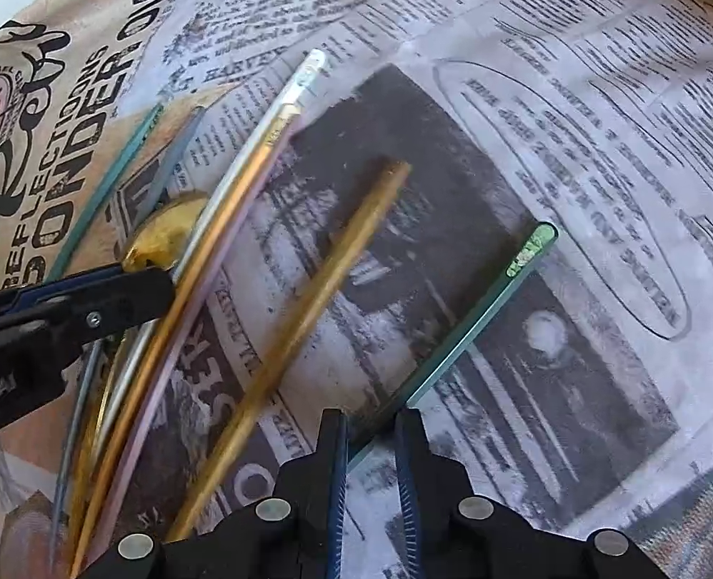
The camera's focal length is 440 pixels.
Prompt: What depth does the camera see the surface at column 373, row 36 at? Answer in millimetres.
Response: The surface at column 373, row 36 sits about 180 millimetres away.

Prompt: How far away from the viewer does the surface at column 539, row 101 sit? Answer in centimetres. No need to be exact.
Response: Maybe 14 centimetres.

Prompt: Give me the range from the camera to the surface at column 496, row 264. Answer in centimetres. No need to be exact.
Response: The camera is 13 centimetres from the surface at column 496, row 264.

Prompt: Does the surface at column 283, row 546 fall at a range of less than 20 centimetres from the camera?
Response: Yes

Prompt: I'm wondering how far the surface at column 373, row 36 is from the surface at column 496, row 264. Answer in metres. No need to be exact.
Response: About 0.12 metres.

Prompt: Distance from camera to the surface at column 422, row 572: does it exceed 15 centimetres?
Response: No

